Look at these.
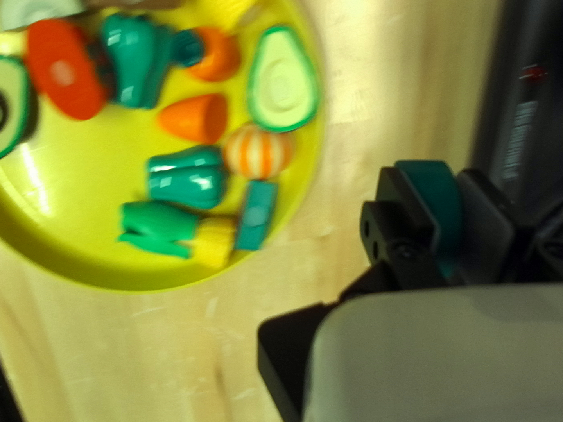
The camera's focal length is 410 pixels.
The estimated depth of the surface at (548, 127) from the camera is 0.294 metres.
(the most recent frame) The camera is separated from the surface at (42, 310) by 0.334 metres.
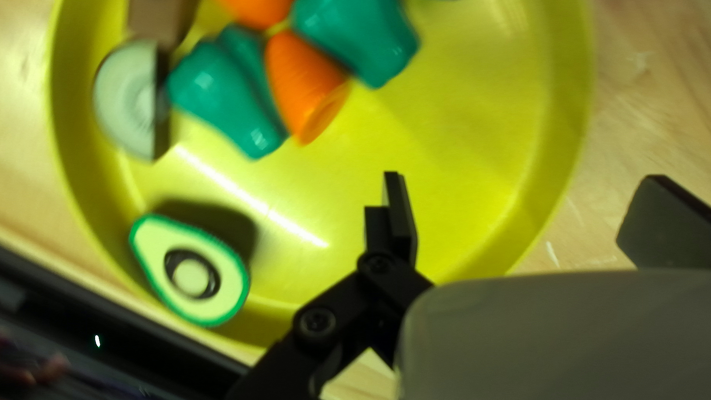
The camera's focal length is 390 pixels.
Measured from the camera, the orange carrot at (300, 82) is 0.166 metres away.
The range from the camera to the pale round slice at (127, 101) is 0.168 metres.
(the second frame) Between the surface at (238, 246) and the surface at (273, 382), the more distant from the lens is the surface at (238, 246).
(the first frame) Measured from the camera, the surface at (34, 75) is 0.244 metres away.
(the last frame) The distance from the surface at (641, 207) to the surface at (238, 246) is 0.189 metres.
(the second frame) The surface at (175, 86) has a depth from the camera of 0.167 metres.
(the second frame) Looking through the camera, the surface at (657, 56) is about 0.211 metres away.
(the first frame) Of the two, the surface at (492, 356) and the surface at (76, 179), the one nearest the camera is the surface at (492, 356).
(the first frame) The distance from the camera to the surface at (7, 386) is 0.360 metres.
